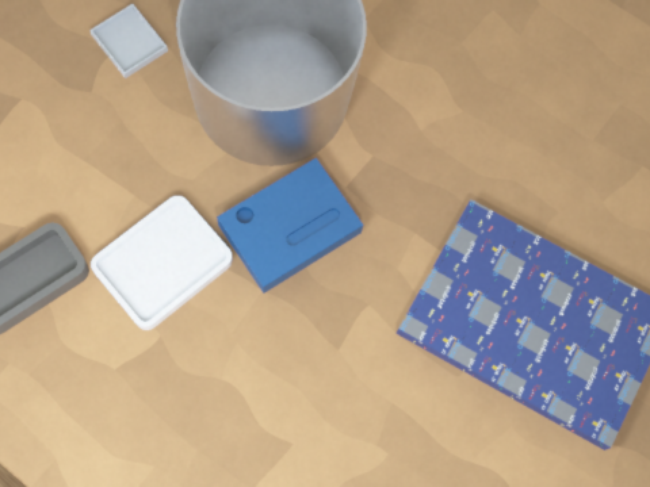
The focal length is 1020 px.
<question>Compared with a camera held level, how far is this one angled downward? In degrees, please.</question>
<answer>72°</answer>
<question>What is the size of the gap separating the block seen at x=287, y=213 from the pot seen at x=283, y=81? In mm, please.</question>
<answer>12 millimeters</answer>
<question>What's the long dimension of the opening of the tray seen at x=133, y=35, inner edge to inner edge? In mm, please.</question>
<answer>66 millimeters</answer>
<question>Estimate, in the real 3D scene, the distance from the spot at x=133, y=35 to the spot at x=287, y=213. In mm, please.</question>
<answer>294 millimeters</answer>
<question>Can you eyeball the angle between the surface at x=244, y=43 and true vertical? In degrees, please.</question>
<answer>90°</answer>
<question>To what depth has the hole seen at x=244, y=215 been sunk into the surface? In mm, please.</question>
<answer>10 millimeters</answer>
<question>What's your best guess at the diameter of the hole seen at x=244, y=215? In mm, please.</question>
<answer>19 millimeters</answer>
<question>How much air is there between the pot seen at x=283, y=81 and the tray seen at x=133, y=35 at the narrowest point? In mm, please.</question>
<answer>43 millimeters</answer>
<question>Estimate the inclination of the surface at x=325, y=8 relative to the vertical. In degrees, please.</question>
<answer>2°</answer>
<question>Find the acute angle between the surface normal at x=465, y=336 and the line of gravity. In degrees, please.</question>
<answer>0°</answer>
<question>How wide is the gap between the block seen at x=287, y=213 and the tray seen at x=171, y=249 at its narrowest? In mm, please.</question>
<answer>7 millimeters</answer>
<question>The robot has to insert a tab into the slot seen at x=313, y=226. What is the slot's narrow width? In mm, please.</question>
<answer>14 millimeters</answer>
